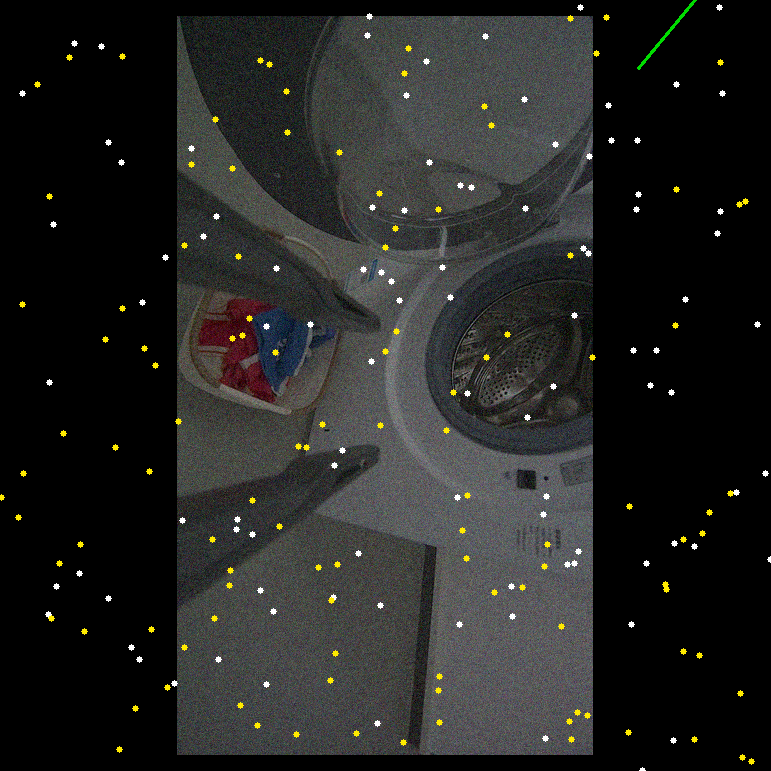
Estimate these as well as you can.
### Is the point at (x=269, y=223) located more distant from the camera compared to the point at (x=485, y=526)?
yes

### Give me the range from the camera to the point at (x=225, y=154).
around 0.594 m

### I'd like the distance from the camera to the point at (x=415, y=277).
around 0.597 m

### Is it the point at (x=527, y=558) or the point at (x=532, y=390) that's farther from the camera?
the point at (x=532, y=390)

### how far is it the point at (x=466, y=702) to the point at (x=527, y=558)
around 0.833 m

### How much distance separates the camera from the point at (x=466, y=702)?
around 0.751 m

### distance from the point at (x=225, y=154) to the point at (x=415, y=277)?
around 0.487 m

